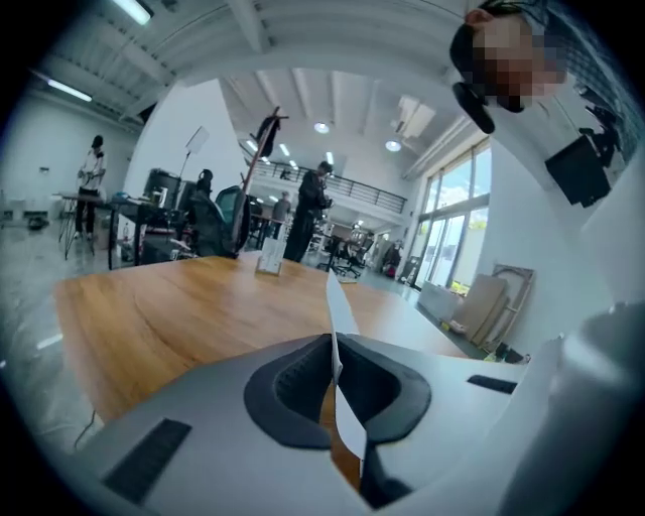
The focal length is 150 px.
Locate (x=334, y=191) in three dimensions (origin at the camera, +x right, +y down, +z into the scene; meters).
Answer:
(0.195, -2.542, 5.532)

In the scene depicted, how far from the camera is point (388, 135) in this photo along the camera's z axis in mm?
4202

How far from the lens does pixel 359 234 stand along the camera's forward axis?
76.08 inches

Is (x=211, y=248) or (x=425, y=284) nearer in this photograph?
(x=211, y=248)

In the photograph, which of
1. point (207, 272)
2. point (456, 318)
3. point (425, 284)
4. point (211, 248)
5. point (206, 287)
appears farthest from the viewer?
point (425, 284)

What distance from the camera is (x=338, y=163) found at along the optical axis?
525.4 centimetres

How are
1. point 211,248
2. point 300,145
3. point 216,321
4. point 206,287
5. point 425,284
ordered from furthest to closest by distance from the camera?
point 300,145 → point 425,284 → point 211,248 → point 206,287 → point 216,321

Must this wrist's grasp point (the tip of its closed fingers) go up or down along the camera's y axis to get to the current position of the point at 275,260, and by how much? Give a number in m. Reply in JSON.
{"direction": "up", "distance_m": 0.046}

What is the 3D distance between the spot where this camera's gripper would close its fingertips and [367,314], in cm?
42.9

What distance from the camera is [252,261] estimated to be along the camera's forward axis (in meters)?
0.688

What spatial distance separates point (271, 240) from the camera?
618 millimetres

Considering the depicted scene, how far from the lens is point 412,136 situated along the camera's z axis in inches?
149.26

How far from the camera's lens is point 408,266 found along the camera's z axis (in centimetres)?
455.3

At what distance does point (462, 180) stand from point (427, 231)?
171.7cm

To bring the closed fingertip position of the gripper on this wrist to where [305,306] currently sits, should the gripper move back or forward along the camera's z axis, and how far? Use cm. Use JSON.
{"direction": "forward", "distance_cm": 31.8}

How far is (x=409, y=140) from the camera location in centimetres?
399.1

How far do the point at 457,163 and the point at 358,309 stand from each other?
5.173m

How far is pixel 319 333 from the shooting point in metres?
0.322

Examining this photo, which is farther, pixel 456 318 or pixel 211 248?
pixel 456 318

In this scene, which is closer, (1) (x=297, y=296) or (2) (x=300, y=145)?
(1) (x=297, y=296)

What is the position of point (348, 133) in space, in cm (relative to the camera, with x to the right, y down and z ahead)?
(69.3, -453.9, 460.1)

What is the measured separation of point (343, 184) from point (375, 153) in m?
1.747

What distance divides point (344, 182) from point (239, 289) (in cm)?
591.4

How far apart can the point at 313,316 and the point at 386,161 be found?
6492 mm

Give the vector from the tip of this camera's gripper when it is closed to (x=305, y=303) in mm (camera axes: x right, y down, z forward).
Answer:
(-78, 83, 338)

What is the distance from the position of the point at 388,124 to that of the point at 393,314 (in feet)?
18.783

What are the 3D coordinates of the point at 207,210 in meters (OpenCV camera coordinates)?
(-0.590, -0.236, 0.607)
